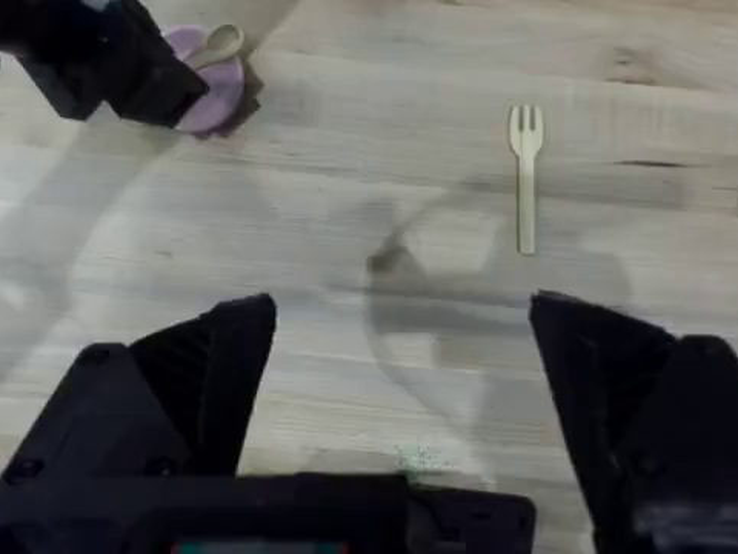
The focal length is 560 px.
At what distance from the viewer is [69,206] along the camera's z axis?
1.521ft

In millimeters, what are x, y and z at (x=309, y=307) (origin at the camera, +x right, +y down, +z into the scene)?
(-47, 24, 455)

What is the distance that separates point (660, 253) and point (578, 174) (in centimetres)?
8.8

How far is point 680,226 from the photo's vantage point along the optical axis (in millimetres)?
422

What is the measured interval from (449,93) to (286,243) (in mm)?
173

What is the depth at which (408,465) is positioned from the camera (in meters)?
0.464

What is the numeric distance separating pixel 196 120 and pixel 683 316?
1.336ft

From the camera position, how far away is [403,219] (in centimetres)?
44.1

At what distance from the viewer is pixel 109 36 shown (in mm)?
297

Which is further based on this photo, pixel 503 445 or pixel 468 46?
pixel 503 445

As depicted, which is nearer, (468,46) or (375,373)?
(468,46)

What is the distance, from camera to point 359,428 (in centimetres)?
46.3

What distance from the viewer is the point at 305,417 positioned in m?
0.467

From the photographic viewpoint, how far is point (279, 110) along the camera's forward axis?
1.442 ft

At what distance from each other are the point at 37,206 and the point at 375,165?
275 millimetres

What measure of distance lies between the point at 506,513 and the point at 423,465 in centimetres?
7.5

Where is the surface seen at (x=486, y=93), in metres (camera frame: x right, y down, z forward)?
(0.090, -0.141, 0.424)

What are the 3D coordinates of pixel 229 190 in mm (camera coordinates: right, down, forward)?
(-110, -69, 450)

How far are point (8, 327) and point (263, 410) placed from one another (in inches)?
8.71

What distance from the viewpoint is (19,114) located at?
18.06 inches

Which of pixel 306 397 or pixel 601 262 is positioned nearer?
pixel 601 262
